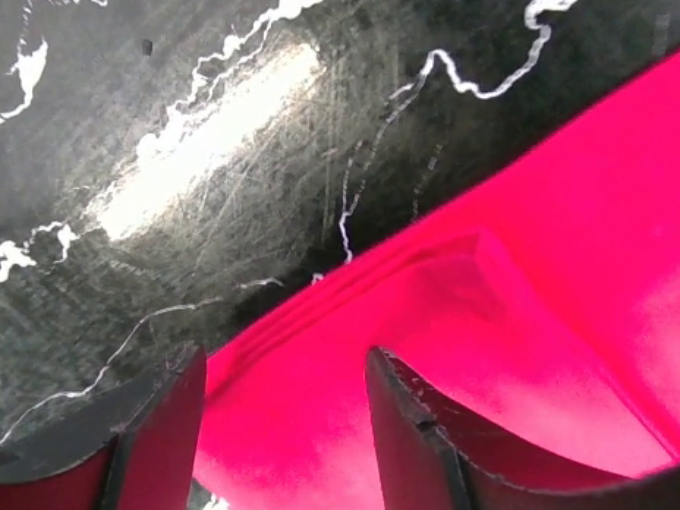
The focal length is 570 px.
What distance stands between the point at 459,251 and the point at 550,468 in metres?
0.074

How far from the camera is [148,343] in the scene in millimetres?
165

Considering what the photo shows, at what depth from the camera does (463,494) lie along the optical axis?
0.232 feet

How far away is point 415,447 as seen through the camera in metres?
0.096

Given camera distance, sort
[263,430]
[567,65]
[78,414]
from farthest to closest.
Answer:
[263,430], [567,65], [78,414]

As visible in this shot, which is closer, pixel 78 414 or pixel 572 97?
pixel 78 414

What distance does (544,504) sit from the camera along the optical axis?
1.91 inches

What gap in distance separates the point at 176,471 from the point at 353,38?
10.5 centimetres

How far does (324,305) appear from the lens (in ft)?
0.501

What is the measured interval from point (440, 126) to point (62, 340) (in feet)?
0.414

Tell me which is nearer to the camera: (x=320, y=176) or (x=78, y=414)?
(x=78, y=414)

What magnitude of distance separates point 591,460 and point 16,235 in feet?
0.569

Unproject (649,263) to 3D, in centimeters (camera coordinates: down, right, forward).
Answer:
(0.2, 7.3, 14.1)

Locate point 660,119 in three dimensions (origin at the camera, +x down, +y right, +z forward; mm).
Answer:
(-30, 70, 134)

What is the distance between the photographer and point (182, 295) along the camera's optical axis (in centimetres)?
16.0

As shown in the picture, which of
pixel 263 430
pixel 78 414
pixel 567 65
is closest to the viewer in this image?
pixel 78 414

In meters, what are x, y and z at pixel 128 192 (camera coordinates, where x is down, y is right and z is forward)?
(-0.017, -0.058, 0.153)

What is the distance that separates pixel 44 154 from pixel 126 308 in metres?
0.049

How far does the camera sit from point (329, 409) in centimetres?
15.8

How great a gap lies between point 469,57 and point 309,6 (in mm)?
39

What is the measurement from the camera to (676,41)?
0.132 meters

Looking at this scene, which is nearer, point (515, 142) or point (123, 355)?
point (515, 142)

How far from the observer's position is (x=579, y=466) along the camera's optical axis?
0.078 m
